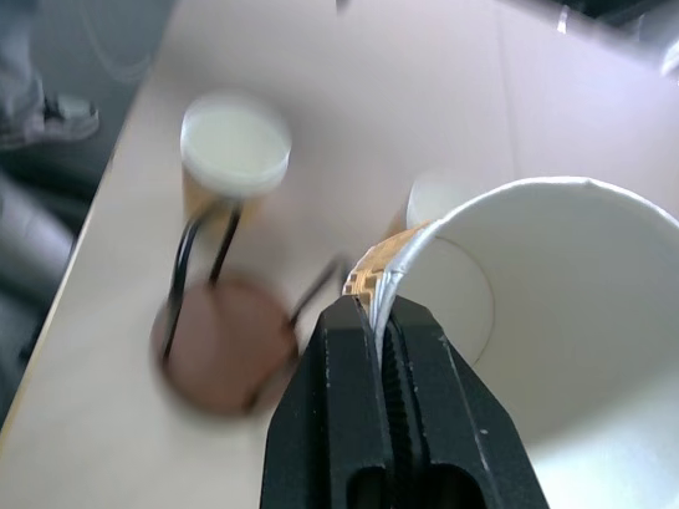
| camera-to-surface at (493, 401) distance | 6.7 centimetres |
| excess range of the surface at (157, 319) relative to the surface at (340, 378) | 27.2 centimetres |
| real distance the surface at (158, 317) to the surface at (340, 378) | 30.2 centimetres |
